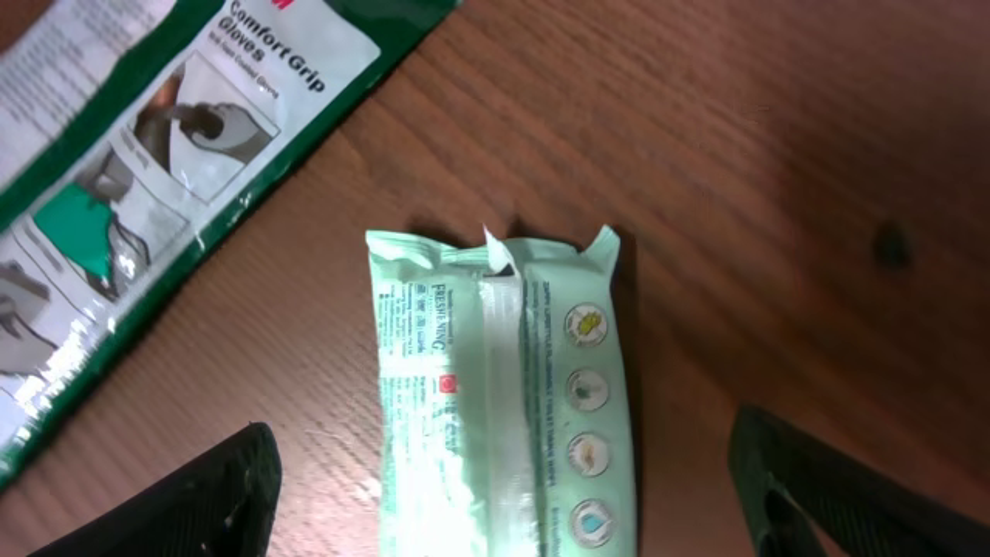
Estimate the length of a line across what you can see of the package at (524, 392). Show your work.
Actual span ≈ 7.3 cm
Edges: (380, 399), (624, 388)
Span in the image = √((624 − 380)² + (399 − 388)²) = 244 px
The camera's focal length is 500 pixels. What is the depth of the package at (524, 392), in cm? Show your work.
Depth = focal length × actual span ÷ span in the image = 500 × 7.3 ÷ 244 = 15.0 cm
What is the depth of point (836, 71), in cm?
17.1
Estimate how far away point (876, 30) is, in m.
0.17
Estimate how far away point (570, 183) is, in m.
0.18
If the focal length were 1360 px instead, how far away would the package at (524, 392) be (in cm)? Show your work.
Depth = focal length × actual span ÷ span in the image = 1360 × 7.3 ÷ 244 = 40.7 cm
